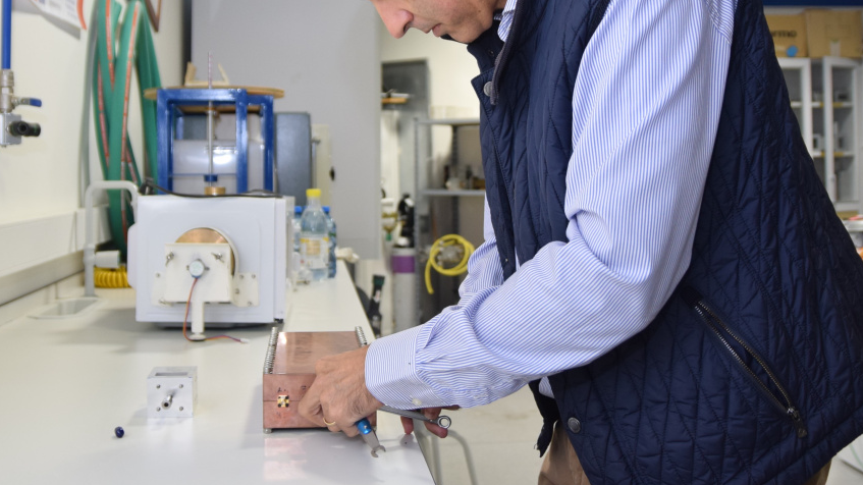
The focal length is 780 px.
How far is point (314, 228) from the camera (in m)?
2.326
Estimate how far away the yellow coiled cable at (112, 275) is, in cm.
212.5
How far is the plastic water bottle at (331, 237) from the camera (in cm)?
261.0
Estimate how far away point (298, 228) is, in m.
2.393
